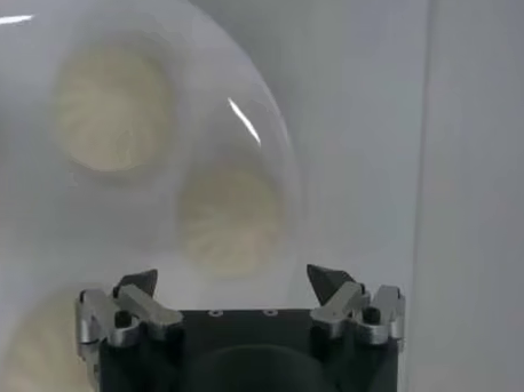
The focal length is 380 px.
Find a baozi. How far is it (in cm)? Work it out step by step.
Pixel: (231, 218)
Opposite edges: (231, 165), (231, 277)
Size in the image = 277 - 165 = 112 px
Real size ~ 8.7 cm
Distance from the camera = focal length * real size / size in the image = 380 * 8.7 / 112 = 29.5 cm
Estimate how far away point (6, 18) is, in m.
0.219
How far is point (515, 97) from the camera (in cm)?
45.1
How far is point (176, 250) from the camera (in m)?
0.276
